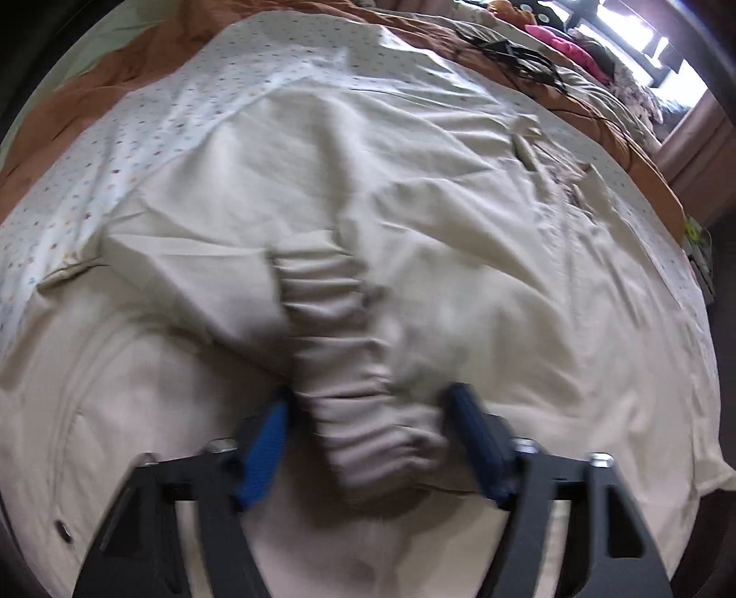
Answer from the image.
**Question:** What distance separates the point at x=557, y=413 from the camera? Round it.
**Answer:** ~14 cm

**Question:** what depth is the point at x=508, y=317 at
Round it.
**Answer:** ~15 cm

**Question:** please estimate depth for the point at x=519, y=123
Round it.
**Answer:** ~26 cm

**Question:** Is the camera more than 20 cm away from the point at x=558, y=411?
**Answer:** No

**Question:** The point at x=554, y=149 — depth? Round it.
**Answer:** ~30 cm

